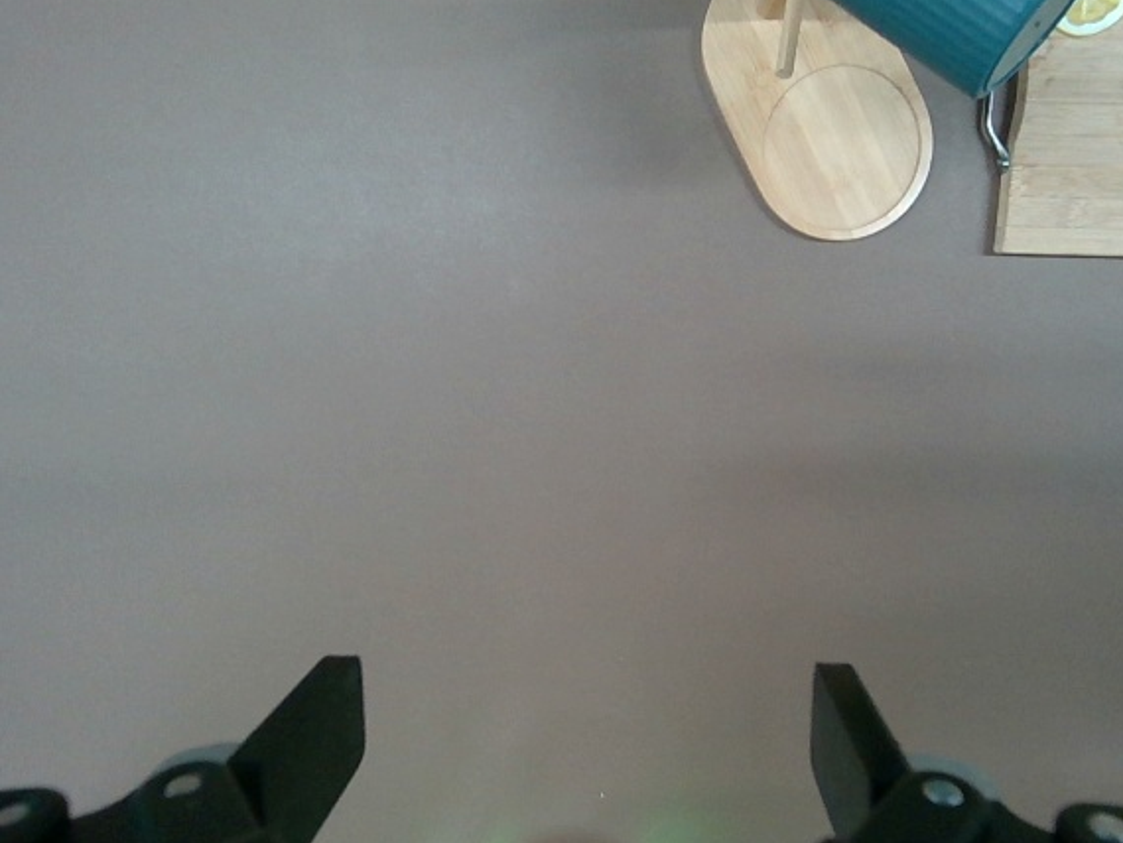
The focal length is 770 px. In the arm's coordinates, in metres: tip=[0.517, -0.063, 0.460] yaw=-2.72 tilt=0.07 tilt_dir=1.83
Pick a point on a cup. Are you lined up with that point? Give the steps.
Cup: at (956, 4)
Where the gripper would land: (630, 403)
Error right in the image ≈ 0.146 m
Error up in the image ≈ 0.206 m
Image right, in the arm's axes = (cos(yaw), sin(yaw)) = (cos(-2.72), sin(-2.72)) = (-0.912, -0.409)
Image up, in the arm's axes = (-sin(yaw), cos(yaw)) = (0.409, -0.912)
Move = error right × image right + error up × image up = 0.146 × (-0.912, -0.409) + 0.206 × (0.409, -0.912) = (-0.049, -0.248) m
Goal = tip + move = (0.517, -0.063) + (-0.049, -0.248) = (0.468, -0.311) m
Distance to move = √((-0.049)² + (-0.248)²) = 0.253 m
Lined up (within 0.02 m)? 0.253 ≥ 0.02, so no
